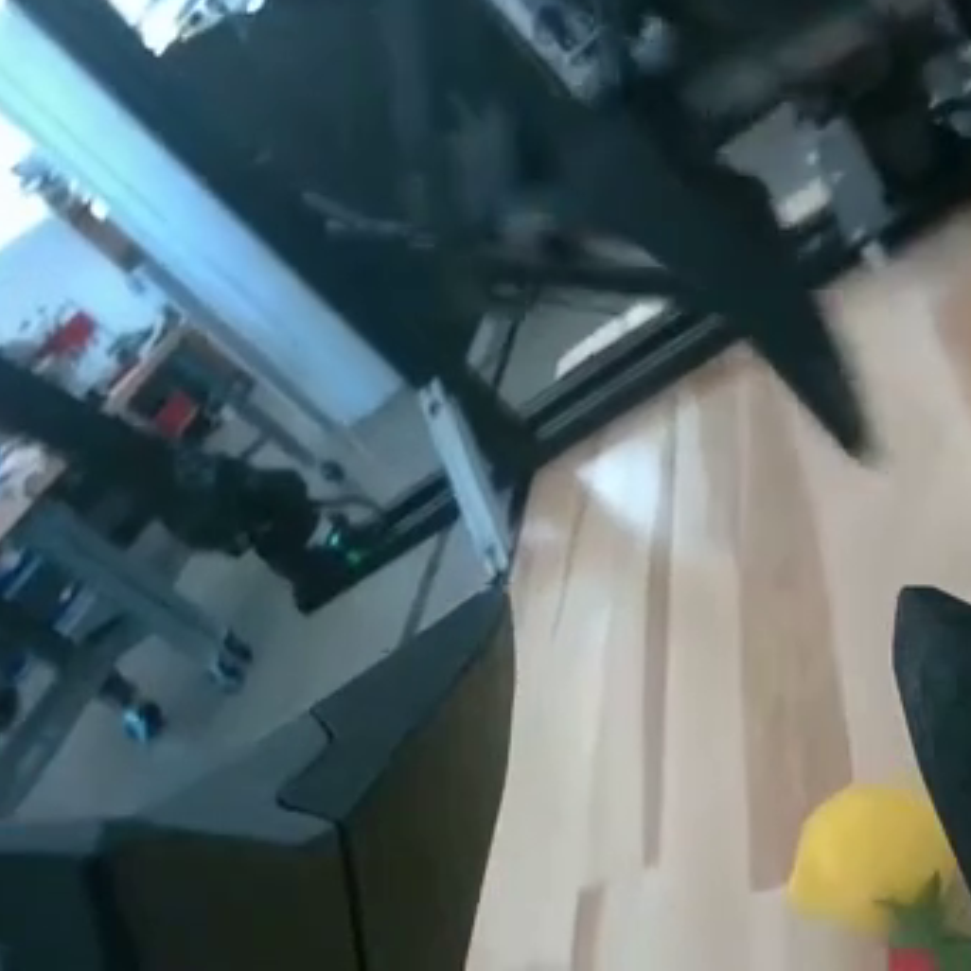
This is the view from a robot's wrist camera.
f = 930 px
Q1. Looking down the gripper's axis, how far ahead of the tips is the yellow toy lemon at [873, 858]?
A1. 119 millimetres.

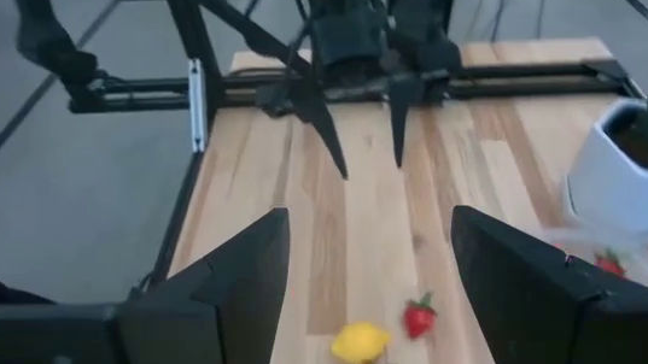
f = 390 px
Q2. Looking down the gripper's axis, how far ahead of the tips is the red strawberry at [420, 313]?
A2. 245 millimetres.

